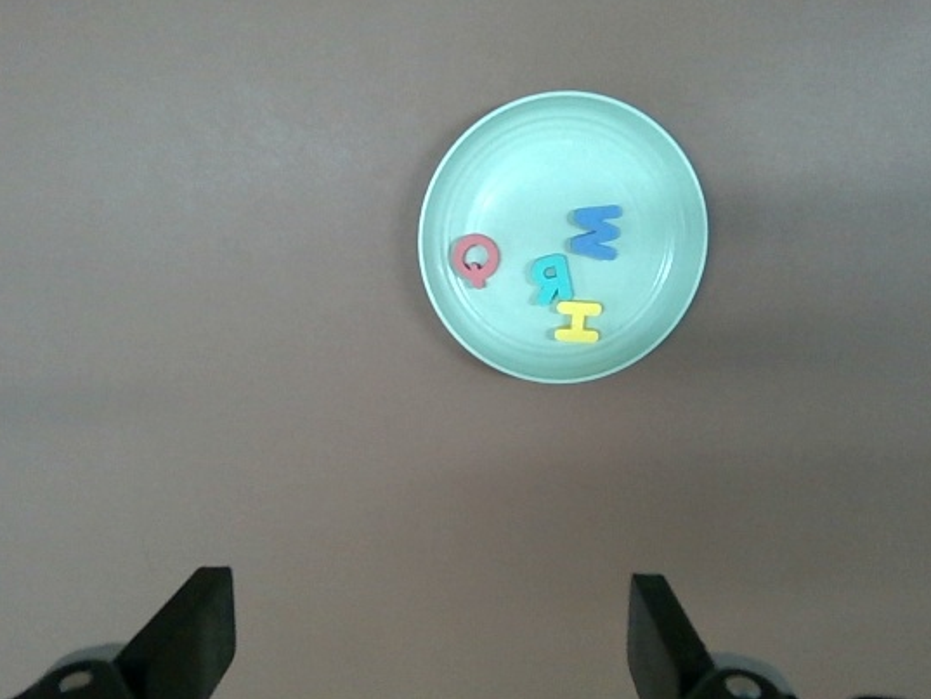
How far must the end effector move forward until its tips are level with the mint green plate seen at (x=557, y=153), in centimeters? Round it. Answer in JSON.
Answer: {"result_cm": 32}
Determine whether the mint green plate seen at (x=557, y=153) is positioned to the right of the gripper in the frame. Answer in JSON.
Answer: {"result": true}
